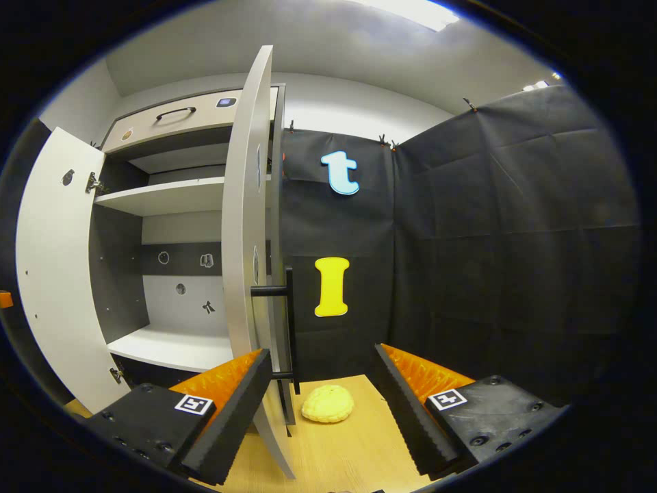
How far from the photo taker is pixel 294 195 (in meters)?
1.005

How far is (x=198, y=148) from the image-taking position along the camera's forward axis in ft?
1.536

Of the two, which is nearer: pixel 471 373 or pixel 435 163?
pixel 471 373

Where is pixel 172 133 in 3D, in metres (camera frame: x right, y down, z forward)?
(-0.358, -0.308, 0.350)

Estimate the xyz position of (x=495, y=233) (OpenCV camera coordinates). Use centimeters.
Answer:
(63.4, -5.9, 65.1)

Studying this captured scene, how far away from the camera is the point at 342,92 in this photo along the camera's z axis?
50.04 inches

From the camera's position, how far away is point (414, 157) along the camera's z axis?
1.016 metres

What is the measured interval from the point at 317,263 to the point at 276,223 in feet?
2.112

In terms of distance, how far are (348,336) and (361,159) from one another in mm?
1058

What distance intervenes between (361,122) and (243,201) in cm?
142.5

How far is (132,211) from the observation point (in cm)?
46.5

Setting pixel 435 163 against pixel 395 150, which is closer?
pixel 435 163

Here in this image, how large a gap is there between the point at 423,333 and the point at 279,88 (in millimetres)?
1192

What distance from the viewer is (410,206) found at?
3.395ft

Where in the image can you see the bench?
(349,445)

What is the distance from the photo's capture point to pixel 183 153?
0.473 metres

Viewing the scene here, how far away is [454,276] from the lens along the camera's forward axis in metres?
0.810

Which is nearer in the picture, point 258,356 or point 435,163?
point 258,356
